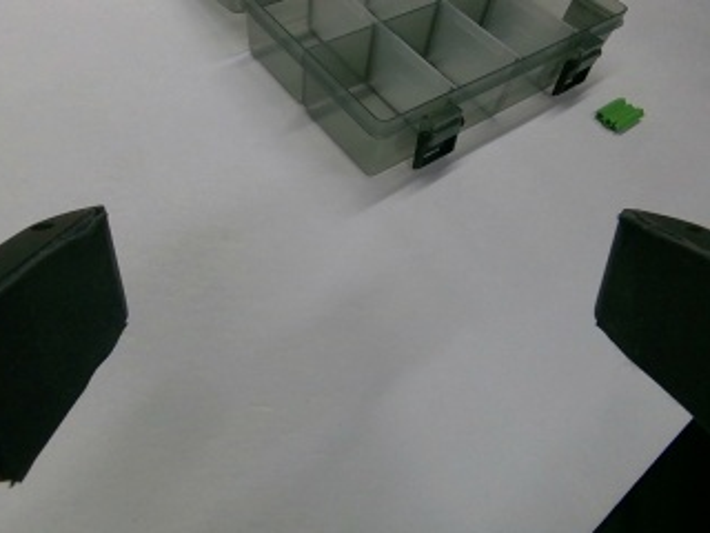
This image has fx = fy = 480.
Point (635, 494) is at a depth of 7.5 inches.
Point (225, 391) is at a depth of 7.5 inches.
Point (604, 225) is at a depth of 10.2 inches.
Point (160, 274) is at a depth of 8.4 inches.
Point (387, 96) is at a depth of 11.3 inches.
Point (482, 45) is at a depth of 10.8 inches.
